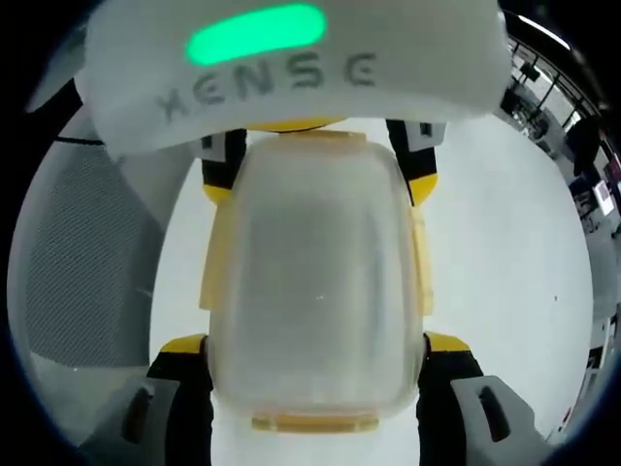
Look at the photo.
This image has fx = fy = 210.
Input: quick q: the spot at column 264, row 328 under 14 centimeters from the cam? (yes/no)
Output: yes
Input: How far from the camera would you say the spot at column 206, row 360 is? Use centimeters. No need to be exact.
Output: 7
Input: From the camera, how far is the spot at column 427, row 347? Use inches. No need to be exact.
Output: 3
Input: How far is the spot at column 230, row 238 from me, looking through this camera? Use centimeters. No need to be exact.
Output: 11
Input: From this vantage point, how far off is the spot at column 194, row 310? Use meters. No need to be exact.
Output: 0.16
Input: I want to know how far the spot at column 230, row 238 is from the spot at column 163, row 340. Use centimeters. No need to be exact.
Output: 14
